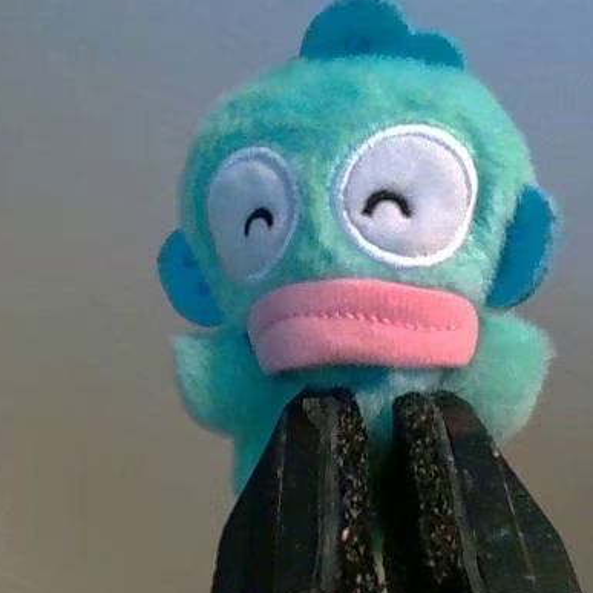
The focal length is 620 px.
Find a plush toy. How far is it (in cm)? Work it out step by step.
Location: (366, 219)
Opposite edges: (316, 17), (390, 424)
Size in the image = sqrt((390 - 316)**2 + (424 - 17)**2) = 414 px
True size ~ 7.2 cm
Depth = focal length * true size / size in the image = 620 * 7.2 / 414 = 10.8 cm
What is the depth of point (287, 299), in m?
0.098
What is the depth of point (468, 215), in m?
0.101
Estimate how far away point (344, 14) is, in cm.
10.7
